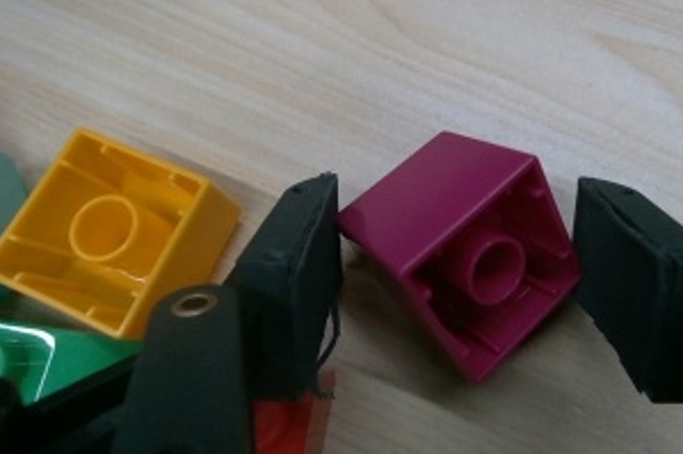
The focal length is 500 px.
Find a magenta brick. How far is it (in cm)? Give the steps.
Position in the image: (446, 190)
Edge pixels: (407, 157), (544, 320)
Size in pixels = √((544 - 407)² + (320 - 157)²) = 213 px
Real size ≈ 3.9 cm
Depth = focal length × real size / size in pixels = 500 × 3.9 / 213 = 9.2 cm
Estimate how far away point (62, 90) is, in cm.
13.1
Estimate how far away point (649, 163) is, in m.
0.119
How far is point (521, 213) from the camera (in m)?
0.088
